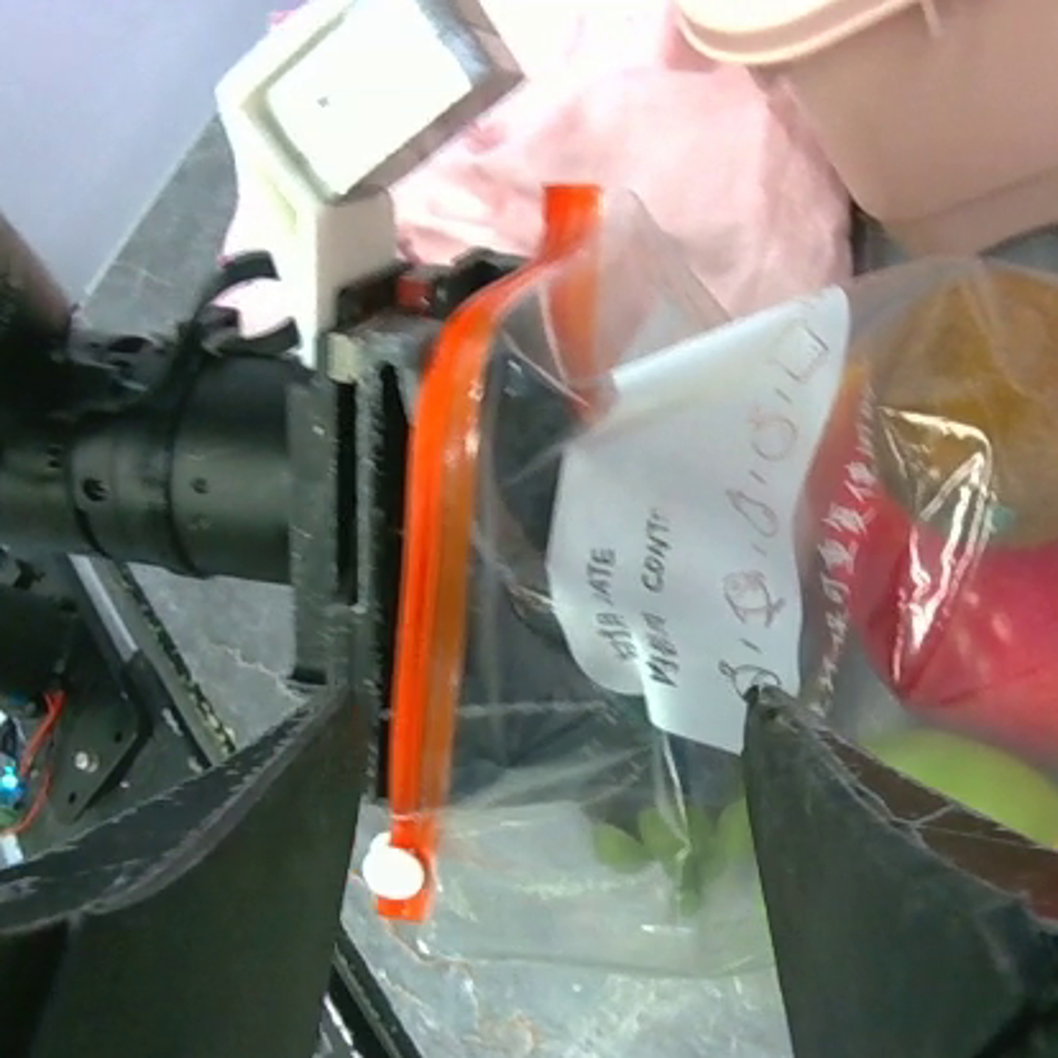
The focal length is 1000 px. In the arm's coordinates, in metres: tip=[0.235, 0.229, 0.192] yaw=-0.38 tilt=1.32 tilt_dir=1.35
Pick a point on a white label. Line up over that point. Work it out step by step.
White label: at (673, 568)
Where the gripper would land: (876, 838)
Gap right in the picture ≈ 0.005 m (as if seen from straight overhead; perspective puts the point's pixel left of the landing spot)
Gap up in the picture ≈ 0.032 m
Picture right, in the arm's axes = (cos(yaw), sin(yaw)) = (cos(-0.38), sin(-0.38)) = (0.929, -0.371)
Picture up, in the arm's axes = (-sin(yaw), cos(yaw)) = (0.371, 0.929)
Move = gap right × picture right + gap up × picture up = 0.005 × (0.929, -0.371) + 0.032 × (0.371, 0.929) = (0.017, 0.028) m
New position = tip + move = (0.235, 0.229) + (0.017, 0.028) = (0.252, 0.257) m
Length of the move = √(0.017² + 0.028²) = 0.033 m
Lined up before the move (within 0.02 m)? 0.033 ≥ 0.02, so no
